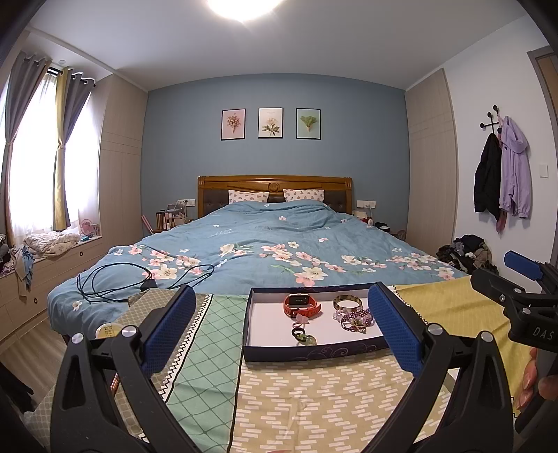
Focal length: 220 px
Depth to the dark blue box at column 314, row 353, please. About 26.1 cm
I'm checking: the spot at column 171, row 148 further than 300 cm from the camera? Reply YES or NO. NO
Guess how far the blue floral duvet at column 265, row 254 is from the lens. About 84.0 cm
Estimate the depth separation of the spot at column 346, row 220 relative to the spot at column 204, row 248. About 84.9 cm
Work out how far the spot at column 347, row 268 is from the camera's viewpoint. About 85.7 cm
